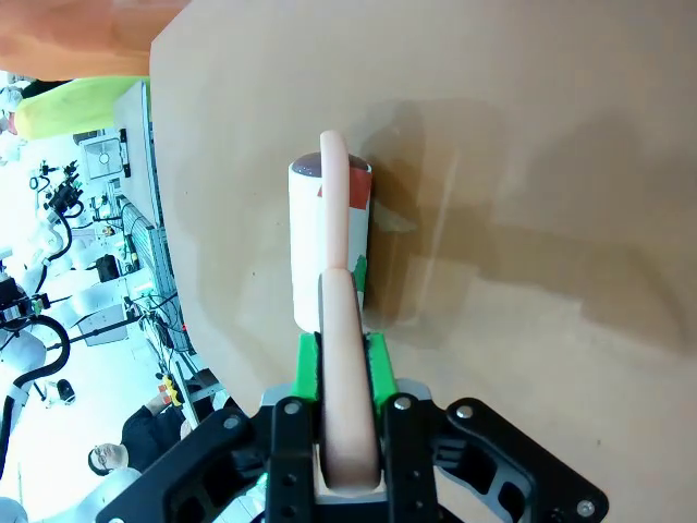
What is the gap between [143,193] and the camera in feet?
5.18

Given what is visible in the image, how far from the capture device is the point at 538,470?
85 mm

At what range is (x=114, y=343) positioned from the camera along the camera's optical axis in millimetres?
2451

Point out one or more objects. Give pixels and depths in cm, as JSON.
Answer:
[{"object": "drum", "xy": [307, 251], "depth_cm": 20.9}]

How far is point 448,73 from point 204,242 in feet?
1.44

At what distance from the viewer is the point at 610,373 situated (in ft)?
0.46

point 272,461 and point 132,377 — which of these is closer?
point 272,461

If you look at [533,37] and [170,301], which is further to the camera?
[170,301]

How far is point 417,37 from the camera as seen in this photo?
0.18m

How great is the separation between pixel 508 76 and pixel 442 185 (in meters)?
0.06

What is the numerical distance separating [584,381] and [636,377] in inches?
1.04

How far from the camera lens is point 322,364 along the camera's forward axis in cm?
14.5

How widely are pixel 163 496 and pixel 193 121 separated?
1.589ft

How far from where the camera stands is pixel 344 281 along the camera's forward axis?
0.595 feet

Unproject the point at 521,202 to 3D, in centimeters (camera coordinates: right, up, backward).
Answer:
(7.5, 2.9, -16.1)

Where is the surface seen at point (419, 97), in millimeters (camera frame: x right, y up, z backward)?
(36, 88, -189)

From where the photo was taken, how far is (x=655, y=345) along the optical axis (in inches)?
4.80
